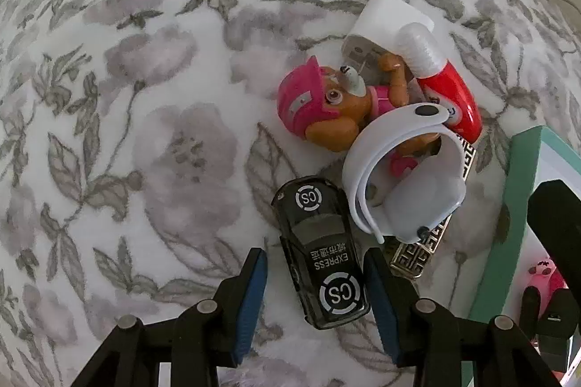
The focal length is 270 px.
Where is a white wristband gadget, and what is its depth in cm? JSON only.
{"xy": [403, 183], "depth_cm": 12.7}
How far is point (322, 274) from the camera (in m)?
0.11
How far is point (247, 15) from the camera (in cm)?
14.3
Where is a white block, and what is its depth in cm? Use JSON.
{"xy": [385, 18], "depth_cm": 12.3}
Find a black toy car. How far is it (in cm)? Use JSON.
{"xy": [321, 251], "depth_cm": 10.8}
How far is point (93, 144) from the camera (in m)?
0.12
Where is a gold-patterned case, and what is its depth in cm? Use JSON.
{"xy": [420, 249], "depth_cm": 12.5}
